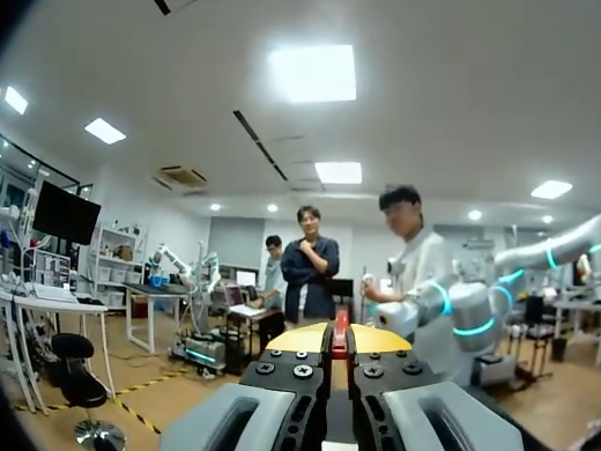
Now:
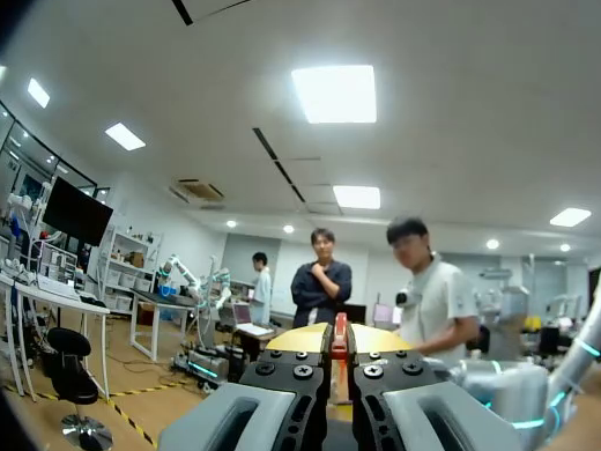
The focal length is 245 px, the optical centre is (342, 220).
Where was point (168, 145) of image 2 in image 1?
[149, 134]
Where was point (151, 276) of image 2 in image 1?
[141, 268]
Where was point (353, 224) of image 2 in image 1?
[336, 200]
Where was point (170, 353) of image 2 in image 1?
[167, 343]
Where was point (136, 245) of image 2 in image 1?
[124, 239]
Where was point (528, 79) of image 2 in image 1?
[508, 58]
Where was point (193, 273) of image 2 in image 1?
[182, 260]
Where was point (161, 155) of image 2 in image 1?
[142, 146]
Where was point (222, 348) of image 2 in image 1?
[217, 332]
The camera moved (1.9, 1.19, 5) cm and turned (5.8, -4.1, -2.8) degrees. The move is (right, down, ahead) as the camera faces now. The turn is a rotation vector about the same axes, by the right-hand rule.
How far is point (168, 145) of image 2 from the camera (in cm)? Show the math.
Match in image 1: (149, 134)
Lens distortion: too large to triangulate
Depth ≈ 245.7 cm
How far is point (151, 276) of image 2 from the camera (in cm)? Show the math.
Match in image 1: (141, 268)
Lens distortion: too large to triangulate
Depth ≈ 362.8 cm
